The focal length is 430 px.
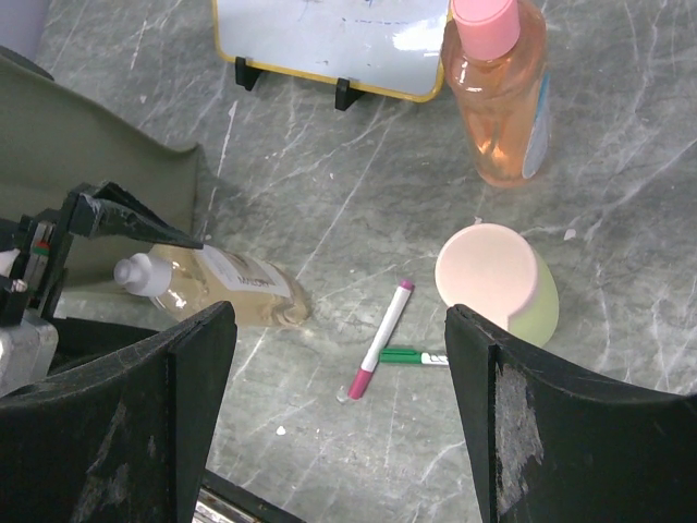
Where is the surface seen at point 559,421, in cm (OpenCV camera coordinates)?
(3.5, 2.8, 7.3)

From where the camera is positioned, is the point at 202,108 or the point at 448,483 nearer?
the point at 448,483

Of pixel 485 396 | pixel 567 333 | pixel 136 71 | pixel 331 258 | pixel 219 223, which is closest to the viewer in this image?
pixel 485 396

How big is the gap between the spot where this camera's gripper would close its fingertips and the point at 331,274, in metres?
0.30

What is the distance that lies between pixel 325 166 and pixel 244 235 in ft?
0.41

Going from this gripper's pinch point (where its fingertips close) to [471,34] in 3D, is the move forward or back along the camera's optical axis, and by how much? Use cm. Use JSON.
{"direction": "forward", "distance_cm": 6.3}

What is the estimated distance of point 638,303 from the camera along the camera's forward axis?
1.083ft

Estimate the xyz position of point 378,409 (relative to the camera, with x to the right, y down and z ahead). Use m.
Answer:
(0.021, 0.142, 0.403)

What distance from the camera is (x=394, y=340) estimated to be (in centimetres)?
40.7

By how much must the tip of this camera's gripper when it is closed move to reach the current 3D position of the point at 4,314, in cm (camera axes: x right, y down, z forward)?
(-14.0, 0.6, 2.2)

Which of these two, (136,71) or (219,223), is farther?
(136,71)

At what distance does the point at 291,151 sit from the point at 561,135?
0.922ft

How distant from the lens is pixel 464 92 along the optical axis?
0.25 metres

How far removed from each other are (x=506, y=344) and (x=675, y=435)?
53mm

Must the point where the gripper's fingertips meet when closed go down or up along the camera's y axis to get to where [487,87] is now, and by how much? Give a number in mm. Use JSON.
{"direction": "up", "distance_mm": 112}

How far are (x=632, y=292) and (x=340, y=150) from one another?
0.30m

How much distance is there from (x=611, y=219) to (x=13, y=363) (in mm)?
397

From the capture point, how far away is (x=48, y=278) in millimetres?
229

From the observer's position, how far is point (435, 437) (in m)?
0.38

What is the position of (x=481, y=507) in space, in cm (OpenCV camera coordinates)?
(3.3, 6.5, 11.2)

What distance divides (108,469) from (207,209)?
49.7 centimetres

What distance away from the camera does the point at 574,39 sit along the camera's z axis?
1.246 ft

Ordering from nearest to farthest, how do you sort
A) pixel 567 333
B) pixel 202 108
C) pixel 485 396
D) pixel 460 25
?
pixel 485 396 < pixel 460 25 < pixel 567 333 < pixel 202 108

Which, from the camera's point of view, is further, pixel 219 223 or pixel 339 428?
pixel 219 223

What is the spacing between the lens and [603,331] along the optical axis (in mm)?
337

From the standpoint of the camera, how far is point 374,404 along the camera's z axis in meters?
0.41

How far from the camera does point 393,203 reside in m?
0.43
